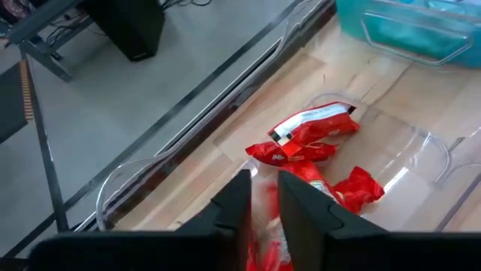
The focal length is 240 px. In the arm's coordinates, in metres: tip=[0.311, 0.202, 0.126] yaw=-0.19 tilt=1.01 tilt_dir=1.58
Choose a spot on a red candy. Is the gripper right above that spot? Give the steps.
Red candy: pixel (272, 256)
Where the gripper would land: (300, 243)
Offset right in the image ≈ -0.020 m
Offset up in the image ≈ -0.013 m
Image right, in the arm's axes = (cos(yaw), sin(yaw)) = (cos(-0.19), sin(-0.19)) = (0.982, -0.189)
Image up, in the arm's axes = (-sin(yaw), cos(yaw)) = (0.189, 0.982)
Move = offset right × image right + offset up × image up = -0.020 × (0.982, -0.189) + (-0.013) × (0.189, 0.982) = (-0.022, -0.009) m
New position = tip + move = (0.311, 0.202) + (-0.022, -0.009) = (0.289, 0.193) m
Distance to move = √((-0.022)² + (-0.009)²) = 0.024 m
Lined up (within 0.02 m)? 0.024 ≥ 0.02, so no
